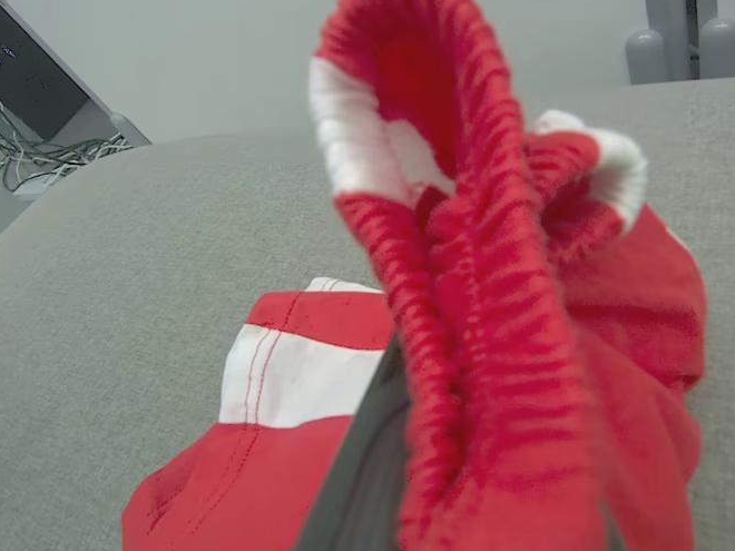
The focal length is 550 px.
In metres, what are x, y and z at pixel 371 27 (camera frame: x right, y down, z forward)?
(0.001, -0.034, 0.076)

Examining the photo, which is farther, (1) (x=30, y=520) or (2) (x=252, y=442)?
(1) (x=30, y=520)

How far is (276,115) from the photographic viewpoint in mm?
877

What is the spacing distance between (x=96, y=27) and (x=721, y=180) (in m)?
0.97

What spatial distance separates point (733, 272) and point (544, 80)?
479 mm

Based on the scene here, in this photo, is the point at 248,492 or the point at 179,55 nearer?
the point at 248,492

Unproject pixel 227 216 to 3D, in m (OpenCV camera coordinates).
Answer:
(-0.091, -0.040, 0.385)

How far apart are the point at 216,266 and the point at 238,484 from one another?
0.18 m

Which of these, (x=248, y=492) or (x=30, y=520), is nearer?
(x=248, y=492)

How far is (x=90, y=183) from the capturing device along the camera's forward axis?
58.1cm

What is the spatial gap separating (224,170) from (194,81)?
1.766 ft

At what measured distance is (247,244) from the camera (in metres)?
0.35

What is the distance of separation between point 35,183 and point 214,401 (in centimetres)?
183.0

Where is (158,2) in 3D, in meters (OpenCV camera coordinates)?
(-0.286, -0.380, 0.807)

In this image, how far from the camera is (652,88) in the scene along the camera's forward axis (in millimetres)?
293

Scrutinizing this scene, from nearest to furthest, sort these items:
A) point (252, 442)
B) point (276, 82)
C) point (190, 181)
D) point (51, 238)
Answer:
point (252, 442) → point (190, 181) → point (51, 238) → point (276, 82)

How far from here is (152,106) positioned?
40.31 inches

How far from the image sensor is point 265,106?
0.88 metres

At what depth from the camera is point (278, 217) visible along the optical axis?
352mm

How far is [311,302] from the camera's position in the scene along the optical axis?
245 mm

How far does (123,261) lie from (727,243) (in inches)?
14.79

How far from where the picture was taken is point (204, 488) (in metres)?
0.20

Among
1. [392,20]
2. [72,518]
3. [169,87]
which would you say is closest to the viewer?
[392,20]
